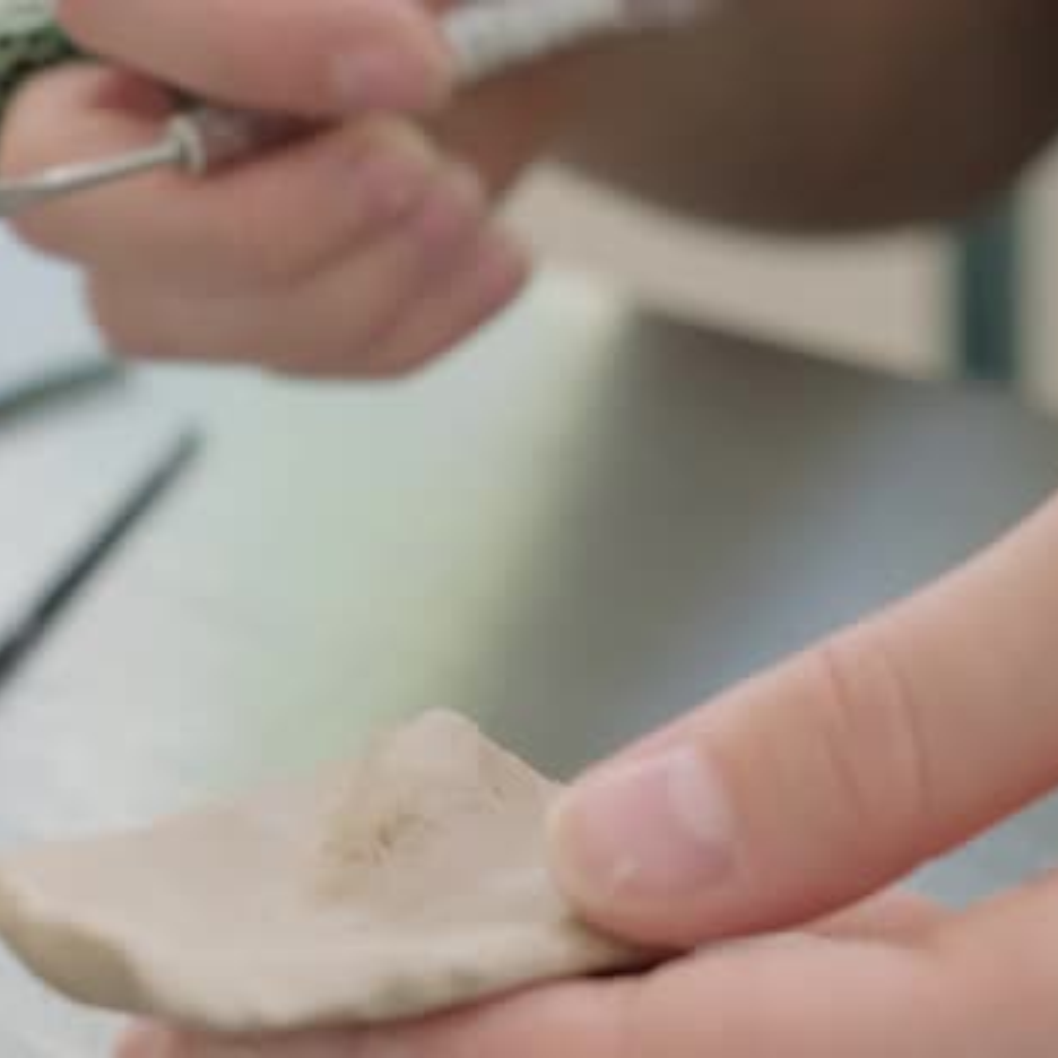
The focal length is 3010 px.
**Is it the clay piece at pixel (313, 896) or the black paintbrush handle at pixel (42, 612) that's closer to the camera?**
clay piece

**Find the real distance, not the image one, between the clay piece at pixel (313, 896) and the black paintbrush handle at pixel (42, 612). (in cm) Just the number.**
15.2

